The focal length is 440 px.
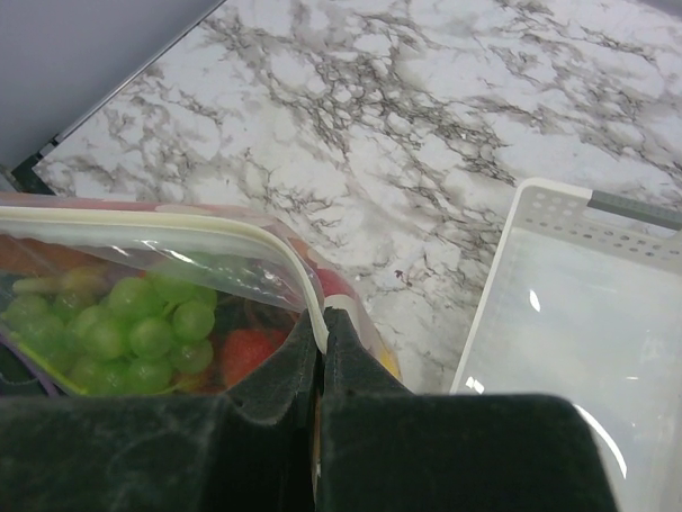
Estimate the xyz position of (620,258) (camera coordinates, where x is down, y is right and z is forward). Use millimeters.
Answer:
(2, 293, 452)

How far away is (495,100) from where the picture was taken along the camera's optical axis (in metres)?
0.557

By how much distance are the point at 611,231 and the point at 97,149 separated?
2.175 ft

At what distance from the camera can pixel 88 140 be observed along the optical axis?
2.116ft

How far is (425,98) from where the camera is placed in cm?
57.5

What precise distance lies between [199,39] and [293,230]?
379mm

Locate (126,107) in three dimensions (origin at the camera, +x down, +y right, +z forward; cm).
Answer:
(-22.0, -31.8, 65.8)

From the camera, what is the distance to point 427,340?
45.6cm

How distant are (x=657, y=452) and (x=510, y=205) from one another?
0.905 feet

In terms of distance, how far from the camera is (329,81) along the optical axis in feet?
2.011

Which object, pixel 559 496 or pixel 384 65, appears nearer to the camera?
pixel 559 496

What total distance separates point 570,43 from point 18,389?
0.804 meters

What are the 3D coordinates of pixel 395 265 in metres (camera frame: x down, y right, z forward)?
(0.010, 0.061, 0.494)

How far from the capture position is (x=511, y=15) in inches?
23.92

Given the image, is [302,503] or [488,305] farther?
[488,305]

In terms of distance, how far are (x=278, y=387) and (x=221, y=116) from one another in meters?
0.601

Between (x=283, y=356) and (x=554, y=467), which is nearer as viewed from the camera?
(x=554, y=467)

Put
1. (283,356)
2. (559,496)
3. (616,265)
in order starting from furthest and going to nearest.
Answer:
1. (616,265)
2. (283,356)
3. (559,496)

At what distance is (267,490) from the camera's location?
5.1 cm

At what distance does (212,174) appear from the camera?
58.4cm

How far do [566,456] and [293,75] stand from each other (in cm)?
66.1

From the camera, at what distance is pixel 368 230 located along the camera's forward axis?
0.516 m

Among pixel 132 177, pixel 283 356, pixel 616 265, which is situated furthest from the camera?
pixel 132 177
